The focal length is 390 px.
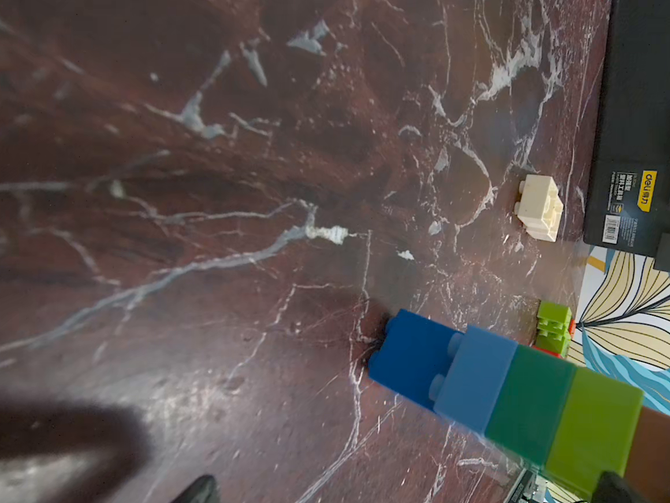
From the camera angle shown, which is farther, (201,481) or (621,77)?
(621,77)

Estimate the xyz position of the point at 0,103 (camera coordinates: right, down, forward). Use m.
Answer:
(-0.055, -0.023, 0.078)

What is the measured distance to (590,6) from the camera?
1.156ft

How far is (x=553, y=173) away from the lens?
354 millimetres

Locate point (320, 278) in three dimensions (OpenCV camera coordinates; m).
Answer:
(-0.004, 0.009, 0.141)

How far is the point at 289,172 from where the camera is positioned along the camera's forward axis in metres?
0.124

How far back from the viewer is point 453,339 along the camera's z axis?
14.6 cm

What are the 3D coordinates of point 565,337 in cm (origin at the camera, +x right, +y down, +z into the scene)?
(26.7, 9.4, 40.6)

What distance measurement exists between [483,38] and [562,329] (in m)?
0.325

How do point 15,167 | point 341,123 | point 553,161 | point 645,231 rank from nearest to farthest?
point 15,167
point 341,123
point 553,161
point 645,231

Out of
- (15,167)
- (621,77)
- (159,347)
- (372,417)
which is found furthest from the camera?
(621,77)

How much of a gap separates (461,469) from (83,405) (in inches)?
11.52

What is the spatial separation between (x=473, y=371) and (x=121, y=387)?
99 millimetres

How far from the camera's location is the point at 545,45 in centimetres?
27.6

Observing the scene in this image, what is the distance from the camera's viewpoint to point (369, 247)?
0.159 meters

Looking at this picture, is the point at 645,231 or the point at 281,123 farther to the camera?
the point at 645,231

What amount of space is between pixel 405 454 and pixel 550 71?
29.2cm

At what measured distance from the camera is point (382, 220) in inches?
6.38

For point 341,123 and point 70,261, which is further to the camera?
point 341,123

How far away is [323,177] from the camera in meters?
0.134

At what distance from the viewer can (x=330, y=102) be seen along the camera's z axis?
13.1 cm

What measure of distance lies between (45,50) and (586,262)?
774 millimetres

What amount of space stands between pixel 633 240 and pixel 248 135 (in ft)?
1.943
